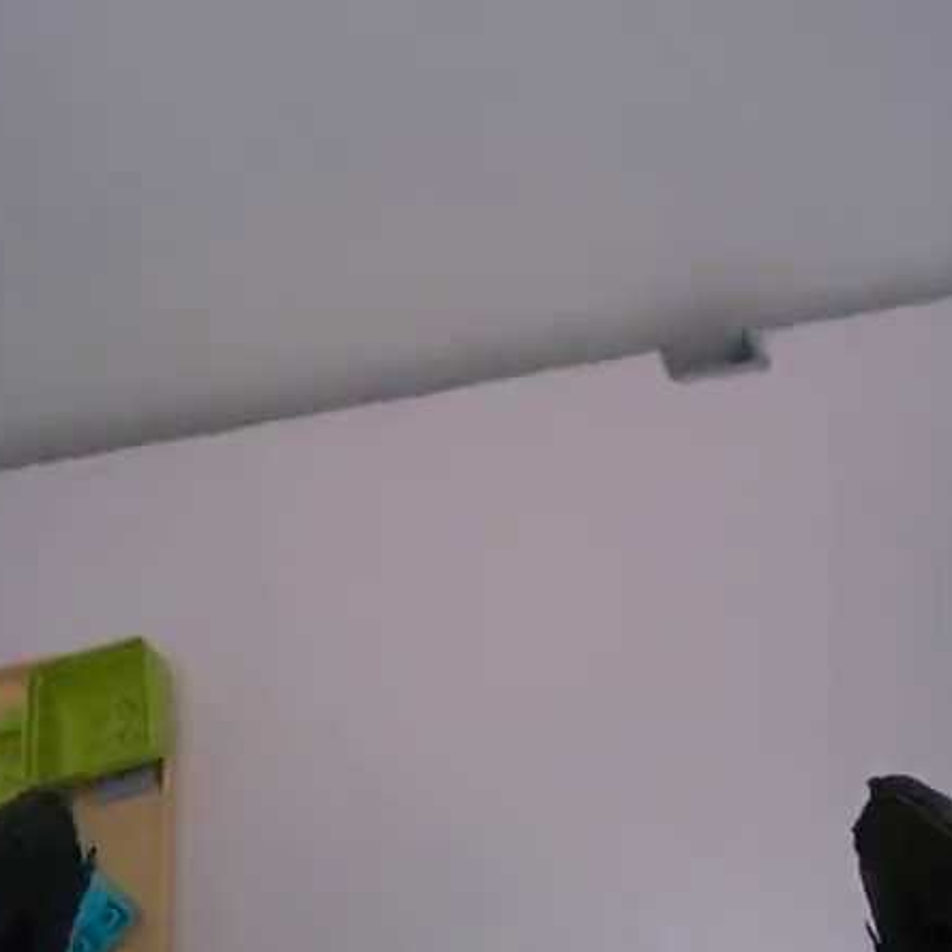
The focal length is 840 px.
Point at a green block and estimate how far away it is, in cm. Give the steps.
Position in the image: (95, 702)
Edge pixels: (79, 652), (109, 772)
Size in pixels = √((109 - 79)² + (772 - 652)²) = 124 px
Physical size ≈ 6.4 cm
Depth = focal length × physical size / size in pixels = 840 × 6.4 / 124 = 43.4 cm
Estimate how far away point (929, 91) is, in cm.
46.3
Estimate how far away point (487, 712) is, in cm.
43.6
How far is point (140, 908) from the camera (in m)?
0.395
